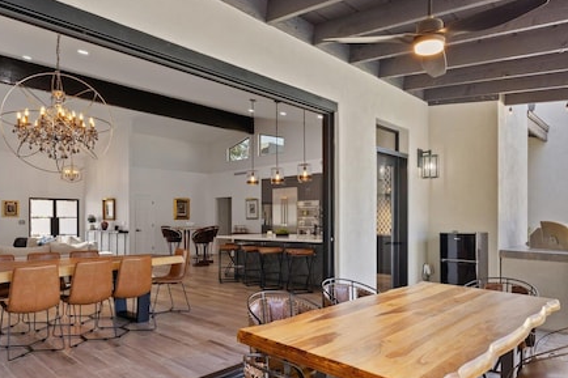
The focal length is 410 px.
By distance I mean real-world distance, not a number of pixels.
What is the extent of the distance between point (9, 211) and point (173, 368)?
1223cm

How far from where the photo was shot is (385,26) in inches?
140

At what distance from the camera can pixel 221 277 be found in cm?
848

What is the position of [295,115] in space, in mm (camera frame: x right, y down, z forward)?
(279, -1877, 10598)

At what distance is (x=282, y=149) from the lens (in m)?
11.8

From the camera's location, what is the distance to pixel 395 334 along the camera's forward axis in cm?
179

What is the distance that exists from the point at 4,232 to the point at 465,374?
48.0 feet

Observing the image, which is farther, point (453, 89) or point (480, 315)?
point (453, 89)

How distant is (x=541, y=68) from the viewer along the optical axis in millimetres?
4480

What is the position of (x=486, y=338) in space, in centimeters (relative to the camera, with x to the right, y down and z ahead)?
(87, 64, 174)

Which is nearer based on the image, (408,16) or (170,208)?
(408,16)

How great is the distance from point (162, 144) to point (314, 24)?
388 inches

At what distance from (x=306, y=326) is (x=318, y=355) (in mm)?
413

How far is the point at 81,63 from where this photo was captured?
682 cm

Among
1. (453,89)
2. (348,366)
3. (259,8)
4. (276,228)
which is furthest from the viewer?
(276,228)

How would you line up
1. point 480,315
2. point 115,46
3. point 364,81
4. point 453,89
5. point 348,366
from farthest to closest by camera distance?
point 453,89, point 364,81, point 115,46, point 480,315, point 348,366

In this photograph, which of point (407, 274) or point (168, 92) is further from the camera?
point (168, 92)

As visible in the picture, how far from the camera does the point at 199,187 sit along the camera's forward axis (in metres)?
14.4

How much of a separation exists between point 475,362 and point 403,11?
2936 millimetres

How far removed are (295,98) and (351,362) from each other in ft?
9.10

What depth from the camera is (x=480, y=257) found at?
5.34 metres

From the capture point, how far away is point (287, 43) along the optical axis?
3.78 meters

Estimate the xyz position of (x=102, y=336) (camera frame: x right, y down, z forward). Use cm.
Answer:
(-195, 159, 425)
